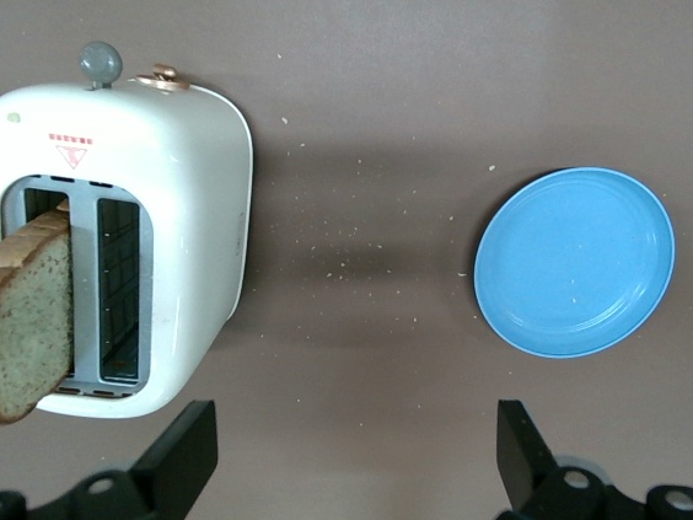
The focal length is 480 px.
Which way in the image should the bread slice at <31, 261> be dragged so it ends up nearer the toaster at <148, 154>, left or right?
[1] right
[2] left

1

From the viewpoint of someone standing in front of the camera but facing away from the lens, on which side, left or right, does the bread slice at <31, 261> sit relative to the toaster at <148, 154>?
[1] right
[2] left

2

